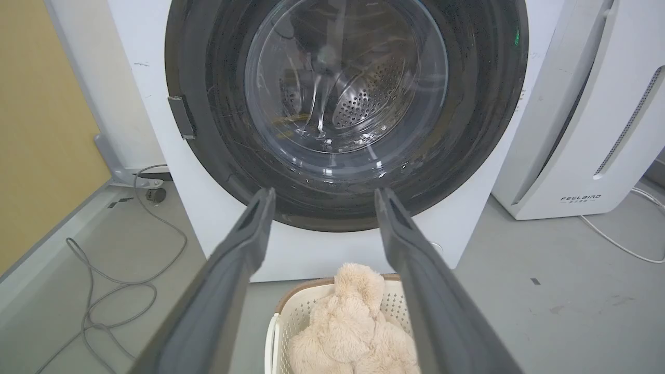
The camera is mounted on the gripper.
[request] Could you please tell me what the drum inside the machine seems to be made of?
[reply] The drum seems to be made of shiny perforated metal.
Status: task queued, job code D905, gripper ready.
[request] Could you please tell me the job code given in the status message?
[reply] The job code is D905.
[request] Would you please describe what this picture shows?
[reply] A gripper's two dark fingers reach over a basket holding a fluffy beige plush item, in front of a white front-loading washing machine with a dark round door.
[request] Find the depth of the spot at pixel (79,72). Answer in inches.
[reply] Maybe 31.4 inches.
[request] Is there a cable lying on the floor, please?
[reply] Yes, there is.
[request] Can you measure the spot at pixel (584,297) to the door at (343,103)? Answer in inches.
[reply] 30.4 inches or so.
